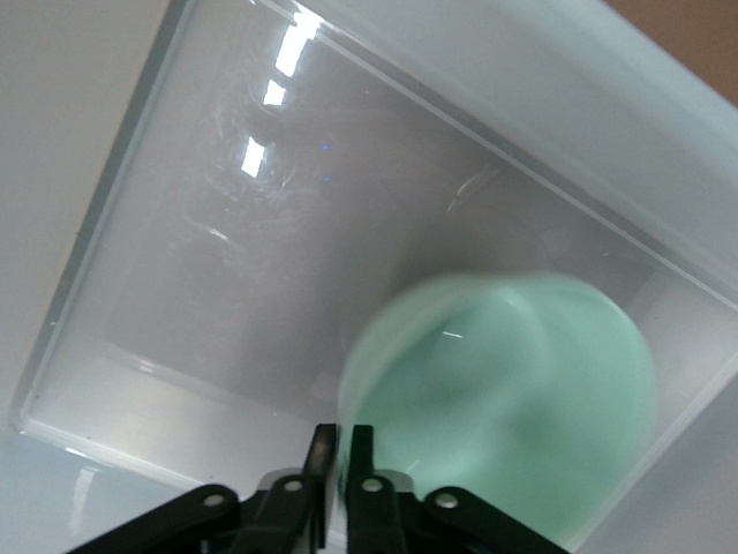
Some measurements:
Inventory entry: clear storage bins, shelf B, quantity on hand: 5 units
(1) Please verify whether the lens is less than 240 mm from the bin seen at (138, 300). Reply YES or NO.
Solution: YES.
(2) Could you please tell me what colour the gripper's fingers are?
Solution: The gripper's fingers are black.
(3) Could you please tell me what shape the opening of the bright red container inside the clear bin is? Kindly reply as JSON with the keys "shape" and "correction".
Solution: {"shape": "round", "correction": "The container inside the clear bin is pale green, not bright red."}
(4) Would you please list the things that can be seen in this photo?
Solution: A round container, a clear plastic bin and a gripper.
(5) The bowl seen at (506, 404) or the surface at (226, 530), farther from camera? Reply in plain English.
Solution: Between the bowl seen at (506, 404) and the surface at (226, 530), the one lying at greater depth is the bowl seen at (506, 404).
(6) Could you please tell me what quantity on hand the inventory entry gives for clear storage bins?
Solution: The inventory entry gives a quantity on hand of 5 units.
(7) How far does the surface at (690, 262) lie from the point of view of this shot, in millimeters? Reply in plain English.
Solution: Along the camera's viewing axis, the surface at (690, 262) is 204 mm out.
